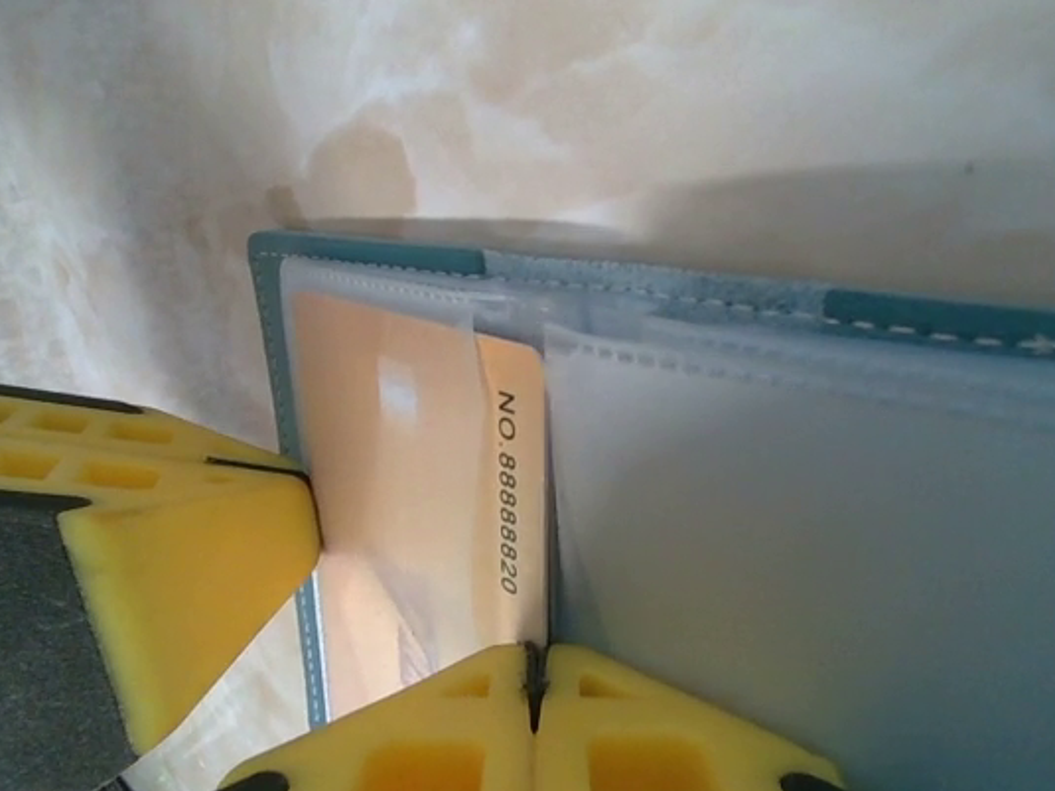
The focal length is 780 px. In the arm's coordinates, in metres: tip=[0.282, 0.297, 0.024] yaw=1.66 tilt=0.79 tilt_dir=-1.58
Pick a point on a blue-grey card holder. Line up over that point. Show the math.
Blue-grey card holder: at (862, 515)
Spot straight below the gripper: (580, 657)
Gap right in the image ~ 0.030 m
Gap up in the image ~ 0.032 m
Image right, in the arm's axes = (cos(yaw), sin(yaw)) = (cos(1.66), sin(1.66)) = (-0.089, 0.996)
Image up, in the arm's axes = (-sin(yaw), cos(yaw)) = (-0.996, -0.089)
Move = gap right * image right + gap up * image up = 0.030 * (-0.089, 0.996) + 0.032 * (-0.996, -0.089) = (-0.035, 0.027) m
Target = tip + move = (0.282, 0.297) + (-0.035, 0.027) = (0.247, 0.324) m
Distance to move = sqrt((-0.035)**2 + 0.027**2) = 0.044 m
Lined up before the move (within 0.02 m)? 0.044 >= 0.02, so no
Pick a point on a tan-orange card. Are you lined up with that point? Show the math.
Tan-orange card: at (421, 411)
Spot straight below the gripper: (580, 657)
Gap right in the image ~ -0.030 m
Gap up in the image ~ 0.026 m
Image right, in the arm's axes = (cos(yaw), sin(yaw)) = (cos(1.66), sin(1.66)) = (-0.089, 0.996)
Image up, in the arm's axes = (-sin(yaw), cos(yaw)) = (-0.996, -0.089)
Move = gap right * image right + gap up * image up = -0.030 * (-0.089, 0.996) + 0.026 * (-0.996, -0.089) = (-0.023, -0.032) m
Target = tip + move = (0.282, 0.297) + (-0.023, -0.032) = (0.259, 0.265) m
Distance to move = sqrt((-0.023)**2 + (-0.032)**2) = 0.039 m
Lined up (within 0.02 m)? 0.039 >= 0.02, so no
